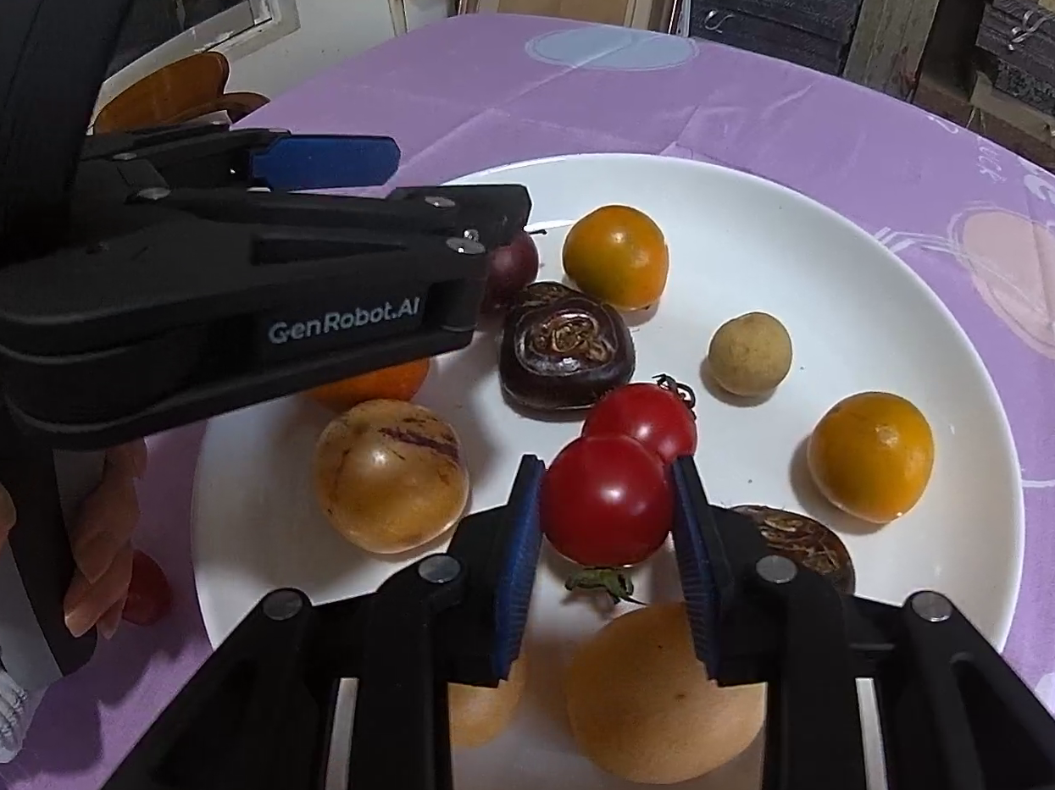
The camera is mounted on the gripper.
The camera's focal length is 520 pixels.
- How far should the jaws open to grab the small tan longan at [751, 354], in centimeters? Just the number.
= 2.7
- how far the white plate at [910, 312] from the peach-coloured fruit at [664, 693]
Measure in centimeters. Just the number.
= 15.4
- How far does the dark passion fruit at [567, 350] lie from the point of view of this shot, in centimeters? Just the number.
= 15.9
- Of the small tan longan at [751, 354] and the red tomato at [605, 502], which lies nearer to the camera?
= red tomato
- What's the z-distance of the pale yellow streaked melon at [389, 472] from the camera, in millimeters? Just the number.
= 118
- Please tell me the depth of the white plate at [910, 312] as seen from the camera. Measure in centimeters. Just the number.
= 16.9
